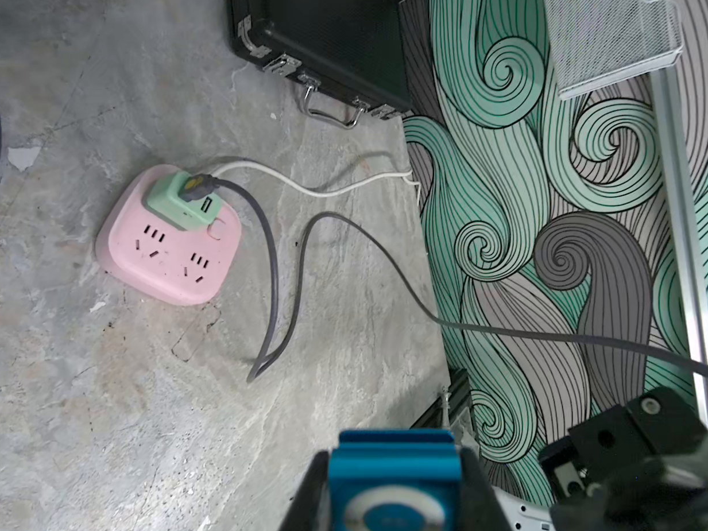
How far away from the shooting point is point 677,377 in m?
0.568

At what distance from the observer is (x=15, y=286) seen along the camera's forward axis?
0.293m

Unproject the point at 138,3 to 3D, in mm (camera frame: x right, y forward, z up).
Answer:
(-199, 371, 230)

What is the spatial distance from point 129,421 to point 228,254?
147 mm

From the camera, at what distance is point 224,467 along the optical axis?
1.280ft

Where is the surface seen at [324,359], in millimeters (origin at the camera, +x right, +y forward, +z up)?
(-34, 501, -109)

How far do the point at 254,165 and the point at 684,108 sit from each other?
60.3 centimetres

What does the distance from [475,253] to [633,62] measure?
0.381m

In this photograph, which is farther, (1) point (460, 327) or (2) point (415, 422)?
(1) point (460, 327)

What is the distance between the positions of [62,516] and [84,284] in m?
0.152

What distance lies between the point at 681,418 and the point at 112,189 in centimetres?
40.3

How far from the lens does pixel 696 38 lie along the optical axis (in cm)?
48.2

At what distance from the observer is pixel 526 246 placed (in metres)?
0.679

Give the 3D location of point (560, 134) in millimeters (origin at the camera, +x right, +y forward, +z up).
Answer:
(351, 610, 209)

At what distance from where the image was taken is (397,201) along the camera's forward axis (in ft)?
2.183

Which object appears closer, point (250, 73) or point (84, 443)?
point (84, 443)

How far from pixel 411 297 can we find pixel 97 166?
0.469m

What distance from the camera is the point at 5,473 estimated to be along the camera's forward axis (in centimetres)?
28.1

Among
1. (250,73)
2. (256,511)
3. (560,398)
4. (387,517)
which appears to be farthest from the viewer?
(560,398)

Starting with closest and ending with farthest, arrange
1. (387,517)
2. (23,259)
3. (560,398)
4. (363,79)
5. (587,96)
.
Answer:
(387,517)
(23,259)
(363,79)
(587,96)
(560,398)

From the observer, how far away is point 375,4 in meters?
0.566

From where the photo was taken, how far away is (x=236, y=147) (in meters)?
0.435

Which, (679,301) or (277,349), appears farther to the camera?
(679,301)
